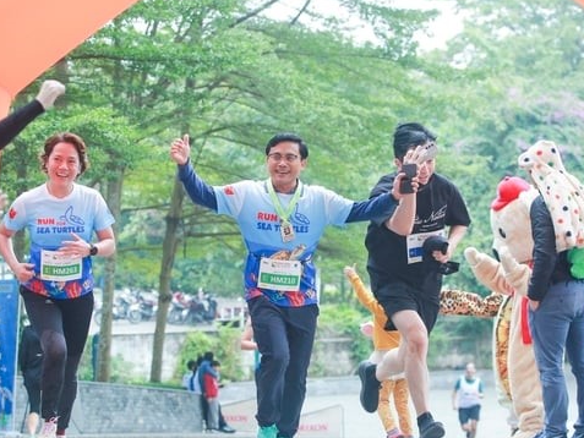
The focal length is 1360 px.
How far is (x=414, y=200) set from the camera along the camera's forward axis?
8.34 meters

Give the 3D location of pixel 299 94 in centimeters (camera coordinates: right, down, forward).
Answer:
(12, -198, 2165)

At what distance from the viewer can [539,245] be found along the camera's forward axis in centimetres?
912

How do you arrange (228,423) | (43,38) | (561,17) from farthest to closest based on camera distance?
(561,17) → (228,423) → (43,38)

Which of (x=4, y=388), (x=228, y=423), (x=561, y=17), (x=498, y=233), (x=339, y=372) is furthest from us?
(x=561, y=17)

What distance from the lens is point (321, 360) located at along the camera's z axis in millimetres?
39388

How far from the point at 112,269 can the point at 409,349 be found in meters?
15.8

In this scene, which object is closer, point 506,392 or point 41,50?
point 41,50

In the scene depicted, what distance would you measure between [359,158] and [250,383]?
1513 cm

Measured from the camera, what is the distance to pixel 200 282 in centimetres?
3948

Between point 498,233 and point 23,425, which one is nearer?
point 498,233

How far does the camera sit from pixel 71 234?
8337 millimetres

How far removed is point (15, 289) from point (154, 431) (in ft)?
24.7

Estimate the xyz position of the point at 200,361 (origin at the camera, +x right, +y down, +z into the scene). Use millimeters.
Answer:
(-1800, 2796, 26647)

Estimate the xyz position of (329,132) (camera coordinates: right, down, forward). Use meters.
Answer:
(0.61, -1.39, 21.98)

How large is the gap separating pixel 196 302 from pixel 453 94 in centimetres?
2197

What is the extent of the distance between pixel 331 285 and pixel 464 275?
5.02m

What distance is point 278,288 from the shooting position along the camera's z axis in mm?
8154

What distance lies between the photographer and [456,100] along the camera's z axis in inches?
976

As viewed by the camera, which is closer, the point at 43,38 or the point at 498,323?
the point at 43,38

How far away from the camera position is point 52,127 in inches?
701

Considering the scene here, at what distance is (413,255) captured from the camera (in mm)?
8823

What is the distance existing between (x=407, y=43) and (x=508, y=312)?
524 inches
